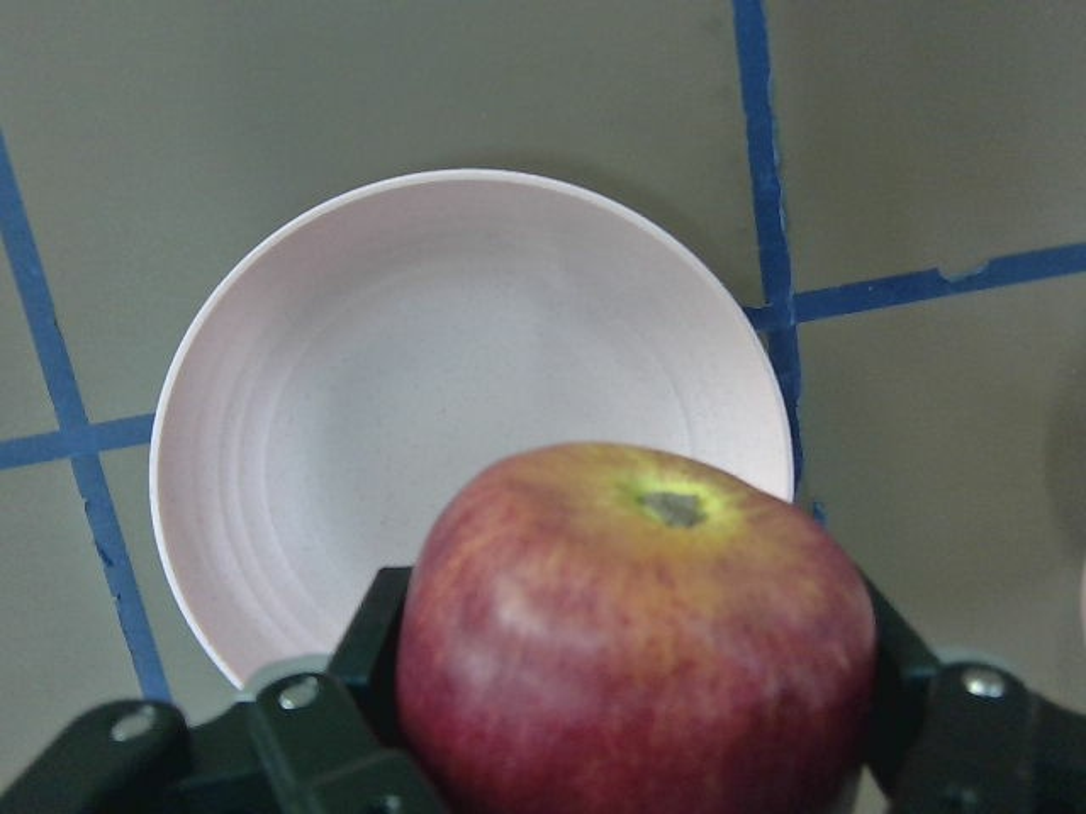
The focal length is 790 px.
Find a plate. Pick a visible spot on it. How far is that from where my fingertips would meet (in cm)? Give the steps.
Where the fingertips would meet: at (614, 596), depth ≈ 15.9 cm
Plate: at (438, 323), depth ≈ 26.3 cm
Ahead = object depth - fingertip depth = 26.3 - 15.9 = 10.4 cm
Right of the fingertips ≈ -5.1 cm
Down from the fingertips ≈ -6.6 cm
Straight-line distance = √(ahead² + right² + down²) = √(10.4² + (-5.1)² + (-6.6)²) = 13.3 cm
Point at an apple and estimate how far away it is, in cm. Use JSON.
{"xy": [635, 635], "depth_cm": 10.5}
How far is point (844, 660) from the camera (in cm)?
11.1
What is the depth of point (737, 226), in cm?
26.2
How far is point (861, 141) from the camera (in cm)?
25.7
